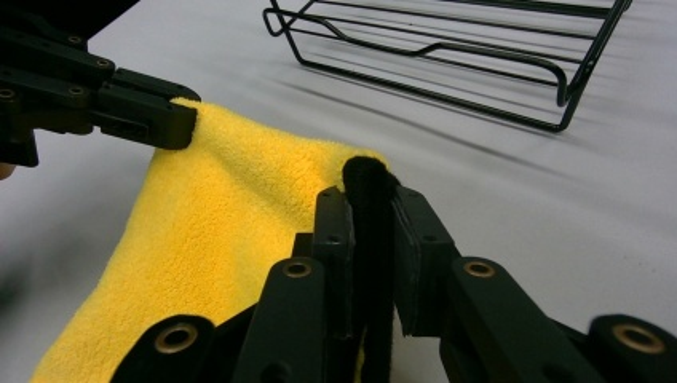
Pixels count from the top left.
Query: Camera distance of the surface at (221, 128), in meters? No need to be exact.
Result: 0.17 m
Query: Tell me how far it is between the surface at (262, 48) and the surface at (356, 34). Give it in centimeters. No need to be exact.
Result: 9 cm
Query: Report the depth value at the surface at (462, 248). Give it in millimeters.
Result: 169 mm
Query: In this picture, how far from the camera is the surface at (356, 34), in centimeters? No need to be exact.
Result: 29 cm
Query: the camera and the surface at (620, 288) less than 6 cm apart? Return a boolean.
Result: false
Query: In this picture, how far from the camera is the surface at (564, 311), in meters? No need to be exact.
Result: 0.14 m
